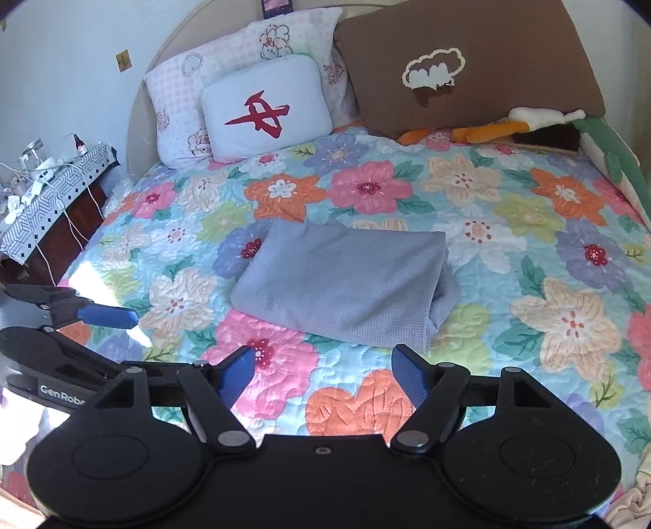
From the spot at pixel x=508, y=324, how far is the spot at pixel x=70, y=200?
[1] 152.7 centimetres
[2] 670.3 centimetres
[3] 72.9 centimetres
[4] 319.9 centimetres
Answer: 1
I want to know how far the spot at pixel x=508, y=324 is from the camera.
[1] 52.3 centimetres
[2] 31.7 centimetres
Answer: 2
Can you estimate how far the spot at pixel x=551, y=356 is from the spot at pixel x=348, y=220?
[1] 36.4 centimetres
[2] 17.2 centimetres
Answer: 1
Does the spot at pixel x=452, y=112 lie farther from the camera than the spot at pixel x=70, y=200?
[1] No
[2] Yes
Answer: 1
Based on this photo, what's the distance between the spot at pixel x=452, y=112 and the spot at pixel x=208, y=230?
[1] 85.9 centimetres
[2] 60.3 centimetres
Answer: 2
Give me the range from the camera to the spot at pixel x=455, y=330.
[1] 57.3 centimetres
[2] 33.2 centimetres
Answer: 2
